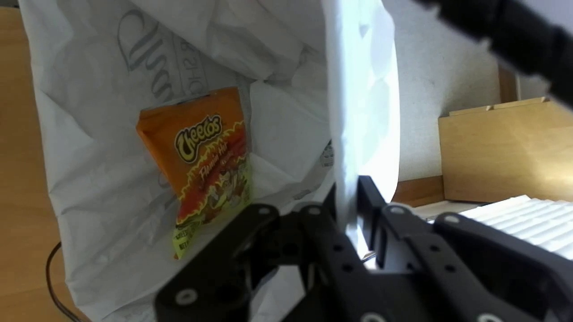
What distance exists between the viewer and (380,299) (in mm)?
75

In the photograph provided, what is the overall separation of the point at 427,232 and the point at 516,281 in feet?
0.093

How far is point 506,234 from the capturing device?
4.43 inches

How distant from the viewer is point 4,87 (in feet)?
0.997

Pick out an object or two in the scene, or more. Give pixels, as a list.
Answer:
- white liner (93, 192)
- orange packet (203, 157)

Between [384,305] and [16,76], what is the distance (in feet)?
1.247

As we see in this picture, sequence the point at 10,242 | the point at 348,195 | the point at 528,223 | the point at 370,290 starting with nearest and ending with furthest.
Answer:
the point at 370,290
the point at 348,195
the point at 10,242
the point at 528,223

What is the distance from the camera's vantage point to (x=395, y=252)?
110 mm

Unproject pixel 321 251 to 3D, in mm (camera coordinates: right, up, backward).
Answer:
(10, -27, -98)

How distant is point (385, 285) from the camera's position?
8.9 cm

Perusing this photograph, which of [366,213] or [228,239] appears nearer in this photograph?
[228,239]

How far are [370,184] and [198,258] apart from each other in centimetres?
8.9

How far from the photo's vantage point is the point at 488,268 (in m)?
0.107

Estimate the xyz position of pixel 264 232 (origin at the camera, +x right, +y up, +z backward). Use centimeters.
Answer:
(-0.8, -2.4, -11.3)

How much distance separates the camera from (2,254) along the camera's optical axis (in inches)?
11.83

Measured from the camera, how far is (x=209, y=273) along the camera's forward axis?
92 mm

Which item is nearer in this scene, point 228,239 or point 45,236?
point 228,239

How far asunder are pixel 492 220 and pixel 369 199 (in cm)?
108.0
